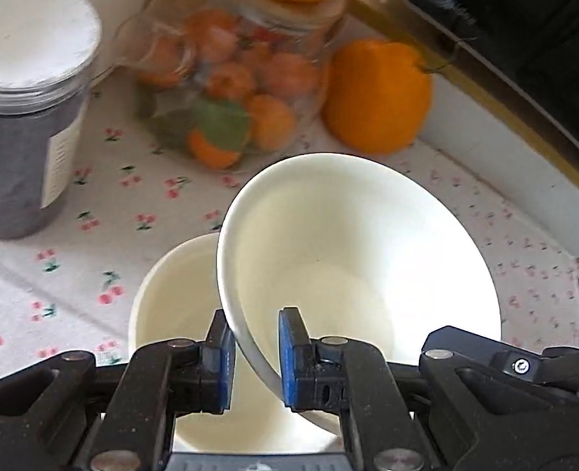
<question>Quick check: how far is the surface at (539,330) from the surface at (142,50)? Roughly is fine. Spell it out.</question>
<answer>Forty-four centimetres</answer>
<question>How far is the white lid at (15,101) from the surface at (162,462)? Roughly is fine. Spell it out. Don't guess: give 'unknown' if it isn't shown.</question>
<answer>Fourteen centimetres</answer>
<question>How far away does the white bowl at (357,250) sit from the point where this was shot? Roughly is fine. Spell it out. Don't guess: give 'unknown' if it isn't shown.</question>
<answer>Twenty centimetres</answer>
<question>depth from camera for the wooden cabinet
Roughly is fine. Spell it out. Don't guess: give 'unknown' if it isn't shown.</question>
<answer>unknown</answer>
